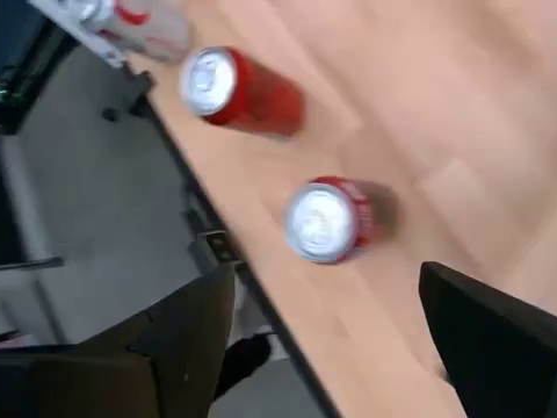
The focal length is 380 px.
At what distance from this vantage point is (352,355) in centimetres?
37.5

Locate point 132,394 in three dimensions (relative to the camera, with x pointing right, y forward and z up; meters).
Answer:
(-0.021, 0.054, -0.026)

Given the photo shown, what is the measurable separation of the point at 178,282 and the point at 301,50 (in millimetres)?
1392

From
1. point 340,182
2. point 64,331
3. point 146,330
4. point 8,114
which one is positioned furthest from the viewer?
point 64,331

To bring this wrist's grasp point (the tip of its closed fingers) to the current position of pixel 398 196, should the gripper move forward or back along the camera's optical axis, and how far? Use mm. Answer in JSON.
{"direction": "forward", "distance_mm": 241}

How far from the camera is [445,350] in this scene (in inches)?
3.53

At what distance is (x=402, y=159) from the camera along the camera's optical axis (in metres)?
0.346

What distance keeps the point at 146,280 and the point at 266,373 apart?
0.694m

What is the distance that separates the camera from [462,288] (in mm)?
83

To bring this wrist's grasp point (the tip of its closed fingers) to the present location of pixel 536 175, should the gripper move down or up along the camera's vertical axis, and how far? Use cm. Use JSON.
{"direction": "up", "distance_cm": 4.6}

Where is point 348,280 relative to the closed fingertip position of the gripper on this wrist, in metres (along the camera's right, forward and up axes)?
(0.055, 0.267, -0.053)

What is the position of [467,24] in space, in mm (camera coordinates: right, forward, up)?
(163, 316, 159)

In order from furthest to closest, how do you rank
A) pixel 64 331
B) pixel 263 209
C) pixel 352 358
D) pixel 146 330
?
pixel 64 331
pixel 263 209
pixel 352 358
pixel 146 330

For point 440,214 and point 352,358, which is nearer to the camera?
point 440,214

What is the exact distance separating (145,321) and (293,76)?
37.0 centimetres

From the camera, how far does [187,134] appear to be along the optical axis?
479mm

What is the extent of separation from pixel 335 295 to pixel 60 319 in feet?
7.024

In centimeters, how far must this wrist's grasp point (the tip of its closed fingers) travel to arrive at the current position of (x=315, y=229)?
15.0

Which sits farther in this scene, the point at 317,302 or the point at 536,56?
the point at 317,302

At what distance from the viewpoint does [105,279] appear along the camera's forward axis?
1869 millimetres

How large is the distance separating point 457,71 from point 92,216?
6.304ft

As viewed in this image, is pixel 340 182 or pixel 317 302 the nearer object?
pixel 340 182

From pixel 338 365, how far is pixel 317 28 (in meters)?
0.348

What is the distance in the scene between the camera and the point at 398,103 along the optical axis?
346 mm

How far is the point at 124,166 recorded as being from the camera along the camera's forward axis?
1777 millimetres

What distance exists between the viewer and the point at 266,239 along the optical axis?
423mm

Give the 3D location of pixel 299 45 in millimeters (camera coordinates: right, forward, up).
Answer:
(23, 396, 172)
